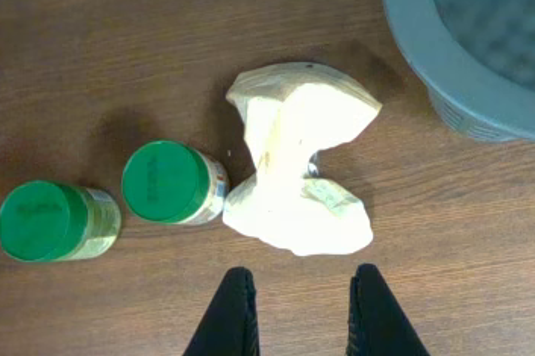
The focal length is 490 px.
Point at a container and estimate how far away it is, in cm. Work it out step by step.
Location: (58, 217)
Edge pixels: (59, 184), (59, 259)
Span in pixels = 259 - 184 = 75 px
True span ≈ 6.2 cm
Distance = focal length * true span / span in pixels = 490 * 6.2 / 75 = 40.5 cm
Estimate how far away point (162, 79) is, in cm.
50.7
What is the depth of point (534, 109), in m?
0.179
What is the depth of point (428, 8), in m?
0.194
